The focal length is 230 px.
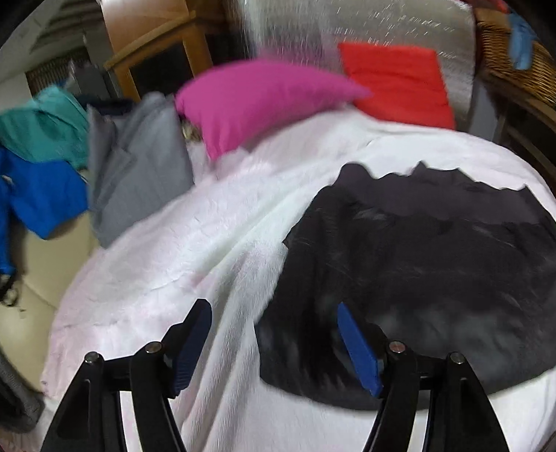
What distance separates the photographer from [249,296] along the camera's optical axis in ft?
0.820

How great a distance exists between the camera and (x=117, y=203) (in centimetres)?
39.5

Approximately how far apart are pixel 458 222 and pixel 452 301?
10.6 cm

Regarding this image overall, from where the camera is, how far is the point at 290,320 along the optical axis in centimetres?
16.2

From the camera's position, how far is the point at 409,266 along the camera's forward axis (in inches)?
7.10

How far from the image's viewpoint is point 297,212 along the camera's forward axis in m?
0.335

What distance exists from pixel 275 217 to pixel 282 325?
0.649 ft

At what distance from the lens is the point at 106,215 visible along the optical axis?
1.259ft

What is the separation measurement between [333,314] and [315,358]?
0.126 feet

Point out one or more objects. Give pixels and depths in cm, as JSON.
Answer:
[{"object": "white bed cover", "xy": [185, 257], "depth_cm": 31.3}, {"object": "pink pillow", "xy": [258, 99], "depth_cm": 36.1}, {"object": "black garment", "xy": [438, 271], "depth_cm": 16.4}]

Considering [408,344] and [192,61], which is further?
[192,61]

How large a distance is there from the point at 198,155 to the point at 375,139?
16.98 inches

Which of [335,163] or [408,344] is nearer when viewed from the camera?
[408,344]

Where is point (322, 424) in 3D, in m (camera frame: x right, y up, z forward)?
(0.043, -0.179, 0.142)

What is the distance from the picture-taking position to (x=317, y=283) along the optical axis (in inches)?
7.32

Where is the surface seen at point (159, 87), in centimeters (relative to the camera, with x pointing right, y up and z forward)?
(-44.5, 54.4, 65.4)

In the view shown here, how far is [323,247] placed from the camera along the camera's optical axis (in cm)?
21.3
